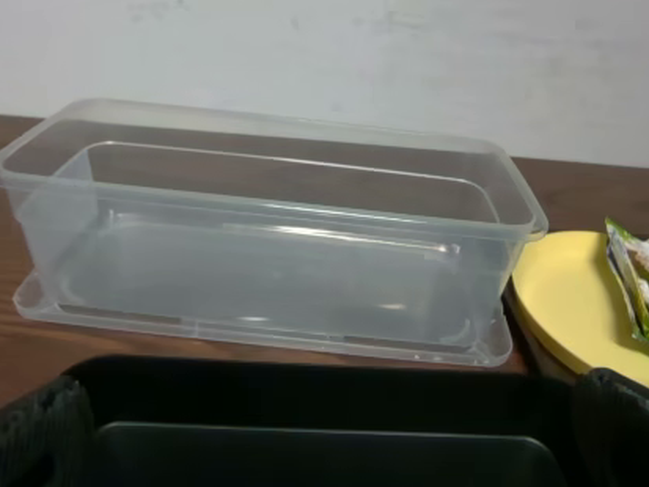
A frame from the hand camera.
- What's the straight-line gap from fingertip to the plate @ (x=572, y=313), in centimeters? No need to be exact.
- around 34 centimeters
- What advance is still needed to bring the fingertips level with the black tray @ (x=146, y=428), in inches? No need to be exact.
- around 5 inches
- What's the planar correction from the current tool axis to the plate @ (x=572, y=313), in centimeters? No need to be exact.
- right: 18 centimeters, down: 16 centimeters
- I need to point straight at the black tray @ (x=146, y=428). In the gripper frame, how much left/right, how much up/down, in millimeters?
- left: 94 millimeters, down: 143 millimeters
